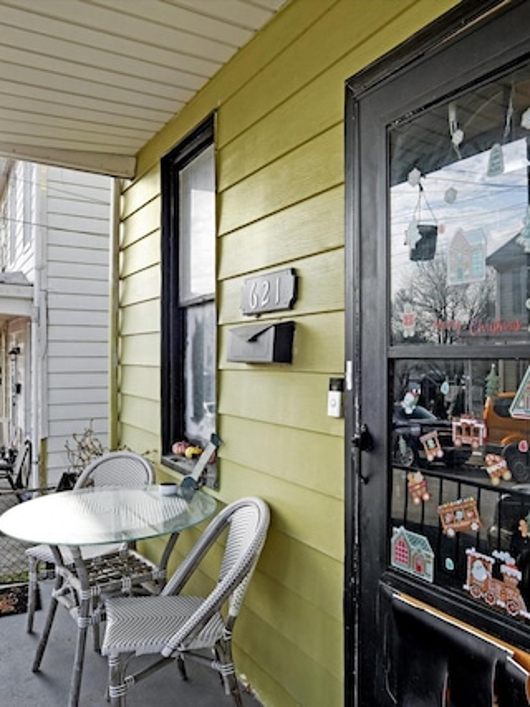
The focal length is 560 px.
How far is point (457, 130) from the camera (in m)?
1.358
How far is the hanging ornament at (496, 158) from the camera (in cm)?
125.0
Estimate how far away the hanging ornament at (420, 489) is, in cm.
144.2
